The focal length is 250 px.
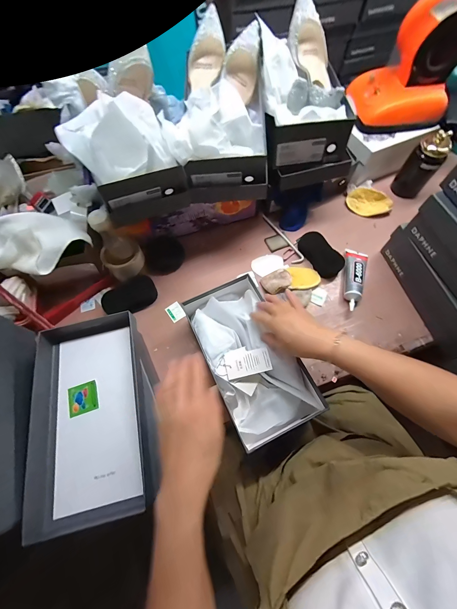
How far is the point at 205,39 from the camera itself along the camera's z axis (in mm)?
495

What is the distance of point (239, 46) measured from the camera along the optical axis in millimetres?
497

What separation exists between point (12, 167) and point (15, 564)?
1512mm

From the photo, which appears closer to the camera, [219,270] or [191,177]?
[191,177]

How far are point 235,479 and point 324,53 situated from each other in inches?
35.34

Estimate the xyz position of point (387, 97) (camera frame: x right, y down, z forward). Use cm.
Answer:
(39.4, -51.5, 62.9)

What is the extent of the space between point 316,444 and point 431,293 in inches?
15.37

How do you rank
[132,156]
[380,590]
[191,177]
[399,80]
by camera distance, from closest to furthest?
[380,590], [132,156], [191,177], [399,80]

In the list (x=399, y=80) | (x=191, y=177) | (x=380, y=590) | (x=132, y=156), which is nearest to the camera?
(x=380, y=590)

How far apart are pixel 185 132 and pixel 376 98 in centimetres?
53.0

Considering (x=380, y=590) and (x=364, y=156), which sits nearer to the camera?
(x=380, y=590)

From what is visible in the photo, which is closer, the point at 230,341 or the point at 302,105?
the point at 230,341

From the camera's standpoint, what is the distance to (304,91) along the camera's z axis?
0.515 meters

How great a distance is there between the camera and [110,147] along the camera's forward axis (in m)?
0.384

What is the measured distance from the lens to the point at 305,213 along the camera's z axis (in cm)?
67.4

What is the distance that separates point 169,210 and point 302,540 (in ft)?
1.949

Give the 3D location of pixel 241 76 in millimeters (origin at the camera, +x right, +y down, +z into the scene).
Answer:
(28, -471, 525)

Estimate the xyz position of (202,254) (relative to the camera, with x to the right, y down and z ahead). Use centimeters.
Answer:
(-7.1, -13.6, 68.6)

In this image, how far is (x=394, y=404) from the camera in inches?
13.59

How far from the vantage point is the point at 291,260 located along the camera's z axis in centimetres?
65.0

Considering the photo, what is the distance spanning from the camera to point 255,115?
1.783ft

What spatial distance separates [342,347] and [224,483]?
313 millimetres

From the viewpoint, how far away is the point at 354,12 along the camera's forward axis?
2.378 ft
